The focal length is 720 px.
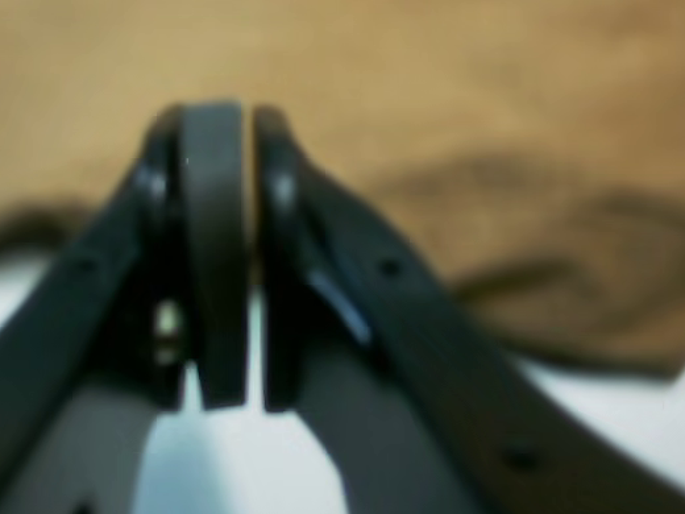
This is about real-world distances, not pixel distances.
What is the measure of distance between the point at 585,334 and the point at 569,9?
89 mm

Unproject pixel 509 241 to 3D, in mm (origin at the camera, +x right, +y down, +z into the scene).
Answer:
(38, -4, 178)

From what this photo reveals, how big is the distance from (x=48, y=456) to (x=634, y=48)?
0.602ft

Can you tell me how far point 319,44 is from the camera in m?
0.206

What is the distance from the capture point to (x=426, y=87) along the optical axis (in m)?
0.198

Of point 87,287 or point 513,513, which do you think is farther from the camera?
point 87,287

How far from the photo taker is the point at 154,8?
0.215 meters

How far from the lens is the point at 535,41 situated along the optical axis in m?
0.200

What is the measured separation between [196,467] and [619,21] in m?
0.158

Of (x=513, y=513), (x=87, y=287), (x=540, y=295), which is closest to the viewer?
(x=513, y=513)

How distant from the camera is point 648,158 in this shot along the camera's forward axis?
184 millimetres

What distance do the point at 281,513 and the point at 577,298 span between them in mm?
84

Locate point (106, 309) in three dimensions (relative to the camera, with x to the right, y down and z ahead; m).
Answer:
(-0.026, 0.006, 0.076)

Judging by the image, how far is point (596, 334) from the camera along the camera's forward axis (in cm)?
17.6

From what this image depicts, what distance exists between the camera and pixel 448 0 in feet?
0.681

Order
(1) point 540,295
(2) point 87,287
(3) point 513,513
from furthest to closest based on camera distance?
(1) point 540,295
(2) point 87,287
(3) point 513,513

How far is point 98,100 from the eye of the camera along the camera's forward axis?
20.5 centimetres

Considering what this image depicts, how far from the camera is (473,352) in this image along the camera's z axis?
0.073 metres

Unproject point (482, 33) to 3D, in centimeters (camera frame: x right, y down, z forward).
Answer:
(3.8, -6.2, 20.3)

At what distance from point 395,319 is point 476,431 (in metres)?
0.016

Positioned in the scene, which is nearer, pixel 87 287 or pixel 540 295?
pixel 87 287
